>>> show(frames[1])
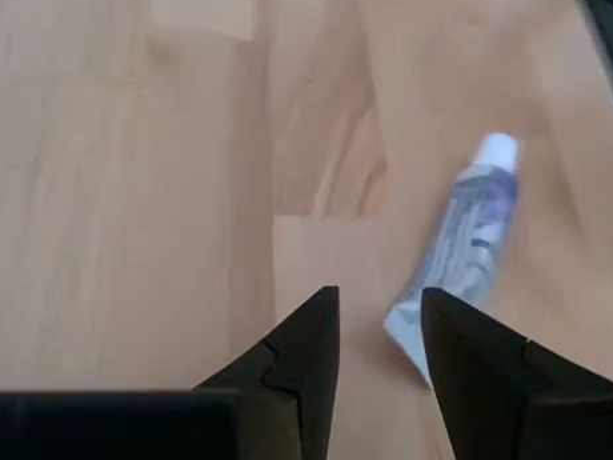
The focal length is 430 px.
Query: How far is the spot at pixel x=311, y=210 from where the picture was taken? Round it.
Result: 15cm
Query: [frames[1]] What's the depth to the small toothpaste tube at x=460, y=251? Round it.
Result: 14cm
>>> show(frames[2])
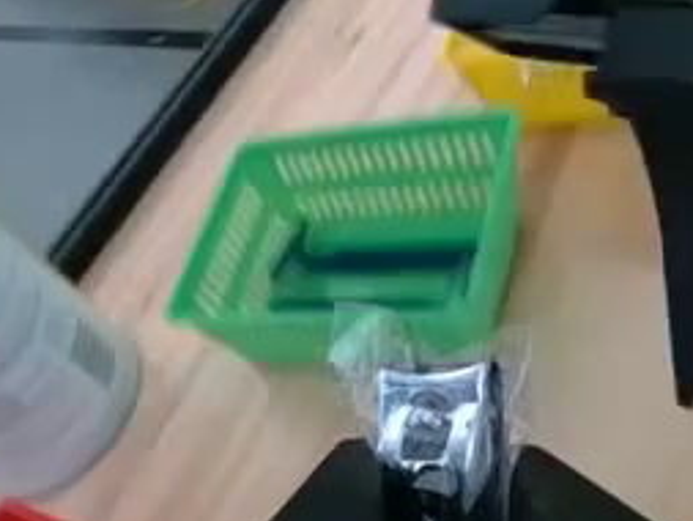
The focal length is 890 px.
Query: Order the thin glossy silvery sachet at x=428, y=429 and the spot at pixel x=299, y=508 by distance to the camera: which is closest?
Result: The spot at pixel x=299, y=508
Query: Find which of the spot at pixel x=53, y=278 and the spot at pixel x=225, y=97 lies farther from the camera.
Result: The spot at pixel x=225, y=97
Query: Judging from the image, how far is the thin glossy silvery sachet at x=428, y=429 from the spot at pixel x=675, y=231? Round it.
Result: 11cm
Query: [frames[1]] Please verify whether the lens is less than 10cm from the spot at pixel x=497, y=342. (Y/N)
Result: Y
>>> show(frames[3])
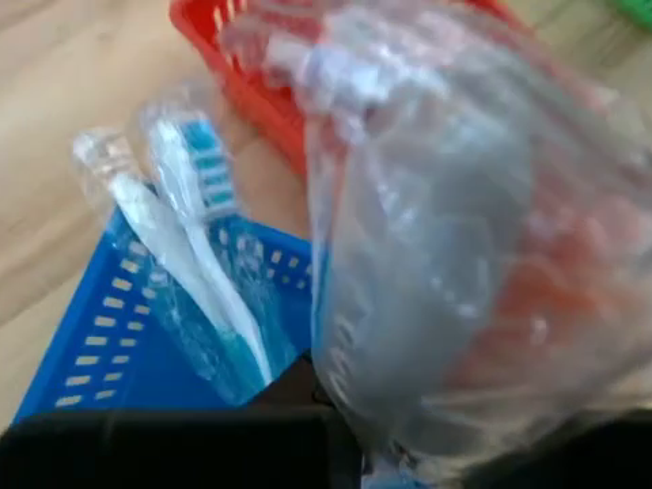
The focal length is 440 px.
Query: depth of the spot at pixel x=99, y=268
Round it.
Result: 14cm
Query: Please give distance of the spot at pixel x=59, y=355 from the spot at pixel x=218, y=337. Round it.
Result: 5cm
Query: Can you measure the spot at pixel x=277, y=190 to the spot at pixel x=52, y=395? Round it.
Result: 12cm
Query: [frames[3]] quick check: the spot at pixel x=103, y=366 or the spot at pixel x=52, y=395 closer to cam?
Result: The spot at pixel x=52, y=395
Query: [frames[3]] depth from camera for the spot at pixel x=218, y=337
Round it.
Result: 14cm
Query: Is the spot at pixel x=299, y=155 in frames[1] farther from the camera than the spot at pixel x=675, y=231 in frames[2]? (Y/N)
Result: N
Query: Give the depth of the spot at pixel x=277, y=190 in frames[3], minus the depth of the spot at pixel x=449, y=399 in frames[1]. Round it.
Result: 13cm
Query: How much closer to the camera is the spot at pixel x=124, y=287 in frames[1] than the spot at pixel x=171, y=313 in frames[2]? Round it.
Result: 27cm
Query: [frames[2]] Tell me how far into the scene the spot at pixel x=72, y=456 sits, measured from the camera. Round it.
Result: 43cm
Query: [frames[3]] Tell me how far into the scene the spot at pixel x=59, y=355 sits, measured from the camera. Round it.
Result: 14cm
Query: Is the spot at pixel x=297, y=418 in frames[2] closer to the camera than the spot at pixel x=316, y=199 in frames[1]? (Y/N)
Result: N
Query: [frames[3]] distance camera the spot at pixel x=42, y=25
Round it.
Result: 21cm
